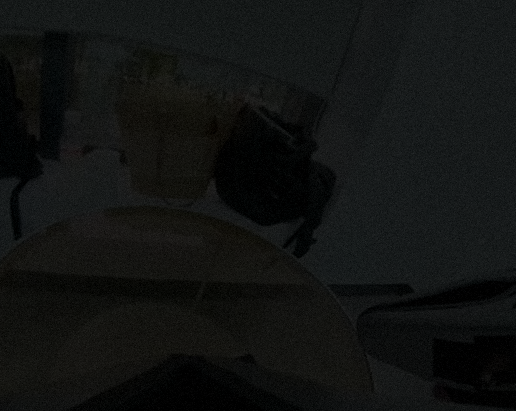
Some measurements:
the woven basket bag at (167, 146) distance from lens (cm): 63
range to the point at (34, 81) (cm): 57
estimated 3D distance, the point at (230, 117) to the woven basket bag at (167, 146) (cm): 19
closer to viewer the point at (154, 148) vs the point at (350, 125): point at (154, 148)
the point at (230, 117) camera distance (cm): 69
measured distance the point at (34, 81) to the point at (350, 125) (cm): 102
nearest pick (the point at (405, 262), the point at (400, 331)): point at (400, 331)
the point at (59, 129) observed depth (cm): 61
